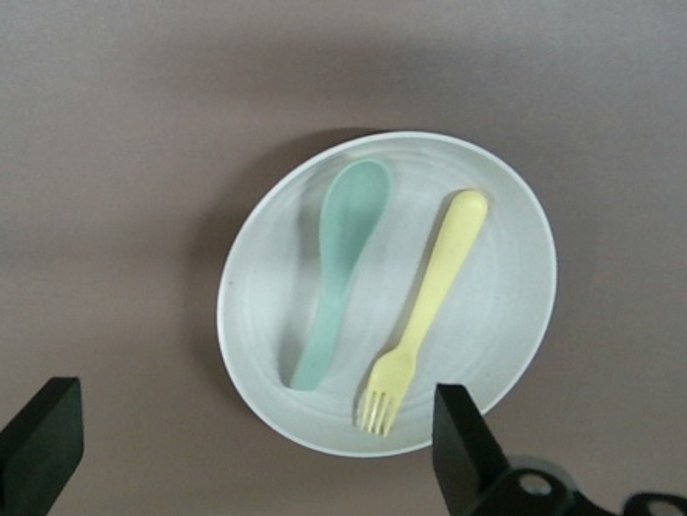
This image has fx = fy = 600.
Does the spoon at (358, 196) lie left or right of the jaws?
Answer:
right
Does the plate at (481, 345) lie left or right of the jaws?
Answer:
right
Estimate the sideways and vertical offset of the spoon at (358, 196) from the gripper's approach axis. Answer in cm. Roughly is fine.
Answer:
4 to the right and 5 up
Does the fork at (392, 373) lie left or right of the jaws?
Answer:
right
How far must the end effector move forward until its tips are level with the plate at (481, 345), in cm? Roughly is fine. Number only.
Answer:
21
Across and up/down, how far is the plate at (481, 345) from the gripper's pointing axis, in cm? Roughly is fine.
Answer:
13 to the right and 5 down
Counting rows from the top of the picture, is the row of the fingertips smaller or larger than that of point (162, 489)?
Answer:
smaller
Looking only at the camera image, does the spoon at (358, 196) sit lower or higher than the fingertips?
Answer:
higher
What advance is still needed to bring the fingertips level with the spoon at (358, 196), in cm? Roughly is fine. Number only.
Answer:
17
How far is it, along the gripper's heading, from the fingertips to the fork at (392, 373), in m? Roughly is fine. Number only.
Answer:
0.20
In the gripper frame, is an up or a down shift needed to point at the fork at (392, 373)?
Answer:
down
